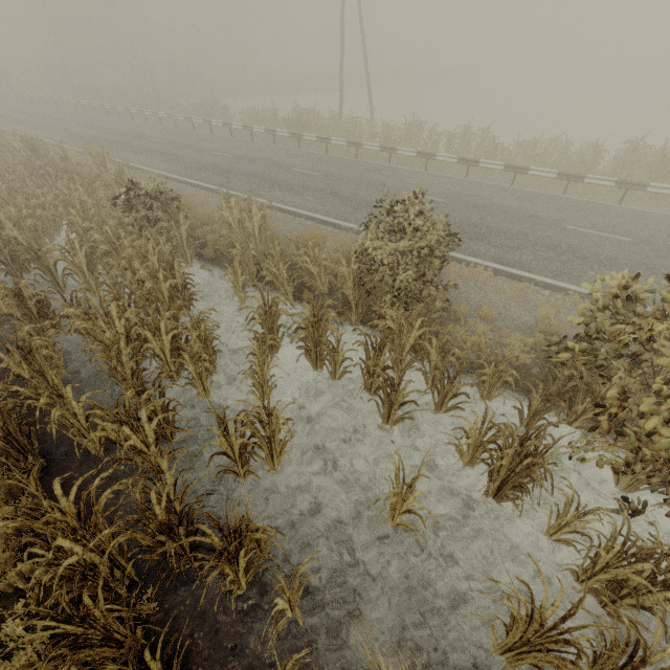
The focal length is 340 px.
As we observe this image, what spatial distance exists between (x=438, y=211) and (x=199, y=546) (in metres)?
11.7

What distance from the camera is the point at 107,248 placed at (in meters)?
8.26

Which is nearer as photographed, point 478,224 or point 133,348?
point 133,348

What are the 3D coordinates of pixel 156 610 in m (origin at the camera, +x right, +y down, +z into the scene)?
(-2.10, 3.25, 3.95)

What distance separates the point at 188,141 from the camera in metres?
20.4

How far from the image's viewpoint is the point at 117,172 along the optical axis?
11969 millimetres

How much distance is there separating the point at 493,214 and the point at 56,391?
500 inches

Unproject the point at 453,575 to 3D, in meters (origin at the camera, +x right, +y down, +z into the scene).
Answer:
(1.53, 3.10, 4.32)

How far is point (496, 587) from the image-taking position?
4219mm

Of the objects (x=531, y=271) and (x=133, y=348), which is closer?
(x=133, y=348)

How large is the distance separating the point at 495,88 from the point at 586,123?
85.8 feet

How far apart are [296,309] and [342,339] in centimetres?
160

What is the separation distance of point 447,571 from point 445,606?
15.3 inches

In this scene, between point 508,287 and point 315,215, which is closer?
point 508,287

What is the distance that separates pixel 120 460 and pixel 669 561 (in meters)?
6.52

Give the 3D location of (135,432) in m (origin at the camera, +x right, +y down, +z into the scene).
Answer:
(-2.68, 1.31, 4.50)

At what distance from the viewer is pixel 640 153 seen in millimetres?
13469

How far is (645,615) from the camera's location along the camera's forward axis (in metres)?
4.04

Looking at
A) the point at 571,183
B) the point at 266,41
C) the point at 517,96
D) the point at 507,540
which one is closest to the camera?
the point at 507,540

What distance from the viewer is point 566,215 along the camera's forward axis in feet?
38.0

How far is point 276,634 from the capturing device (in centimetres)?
382

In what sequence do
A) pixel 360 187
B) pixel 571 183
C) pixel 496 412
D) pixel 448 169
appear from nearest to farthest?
pixel 496 412, pixel 360 187, pixel 571 183, pixel 448 169
